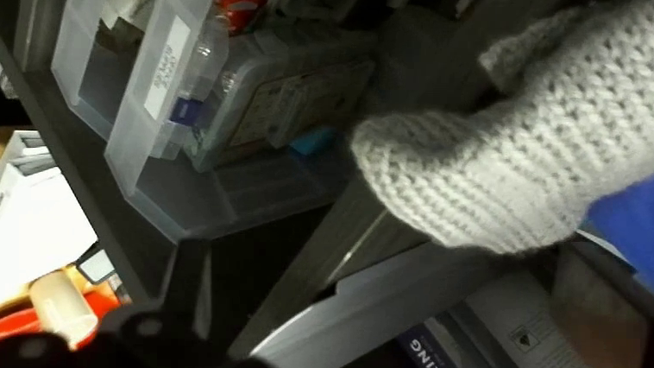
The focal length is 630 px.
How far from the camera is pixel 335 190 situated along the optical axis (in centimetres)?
69.2

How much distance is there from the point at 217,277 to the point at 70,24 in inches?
10.54

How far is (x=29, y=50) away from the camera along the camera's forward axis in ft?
1.937

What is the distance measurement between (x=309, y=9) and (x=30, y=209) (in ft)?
1.809

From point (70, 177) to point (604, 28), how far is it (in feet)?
1.558

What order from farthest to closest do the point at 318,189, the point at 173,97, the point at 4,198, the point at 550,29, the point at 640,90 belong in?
the point at 4,198, the point at 318,189, the point at 173,97, the point at 550,29, the point at 640,90

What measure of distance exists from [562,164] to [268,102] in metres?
0.362

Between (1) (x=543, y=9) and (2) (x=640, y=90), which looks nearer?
(2) (x=640, y=90)

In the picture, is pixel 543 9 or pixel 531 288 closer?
pixel 543 9

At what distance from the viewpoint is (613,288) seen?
5.56 inches

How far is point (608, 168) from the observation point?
0.806 ft

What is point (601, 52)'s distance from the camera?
21.7cm

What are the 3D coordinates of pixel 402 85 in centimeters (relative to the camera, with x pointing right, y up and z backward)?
(7.5, 9.9, -65.2)

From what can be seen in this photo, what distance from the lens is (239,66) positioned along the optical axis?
0.509 metres

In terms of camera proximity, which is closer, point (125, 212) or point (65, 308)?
point (125, 212)

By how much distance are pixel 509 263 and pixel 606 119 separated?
1.132 ft

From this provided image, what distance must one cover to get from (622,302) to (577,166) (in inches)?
4.62

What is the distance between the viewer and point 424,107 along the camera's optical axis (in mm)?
289

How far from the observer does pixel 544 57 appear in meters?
0.239

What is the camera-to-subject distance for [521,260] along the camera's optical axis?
57.6 centimetres

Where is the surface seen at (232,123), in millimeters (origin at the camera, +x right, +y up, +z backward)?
(-85, 53, -558)

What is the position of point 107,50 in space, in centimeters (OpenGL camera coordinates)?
(-21.4, 13.0, -60.0)

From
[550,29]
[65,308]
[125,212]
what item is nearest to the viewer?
[550,29]
